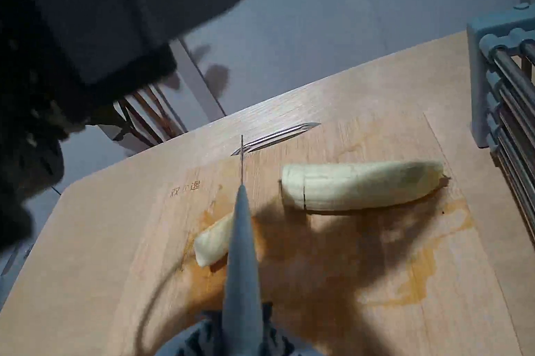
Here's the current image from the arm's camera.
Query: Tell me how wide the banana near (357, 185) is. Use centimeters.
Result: 3 cm or so.
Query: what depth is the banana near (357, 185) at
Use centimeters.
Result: Somewhere near 20 cm.
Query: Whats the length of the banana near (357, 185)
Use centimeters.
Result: Best guess, 10 cm.
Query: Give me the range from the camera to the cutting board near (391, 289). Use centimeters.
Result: Its depth is about 18 cm.
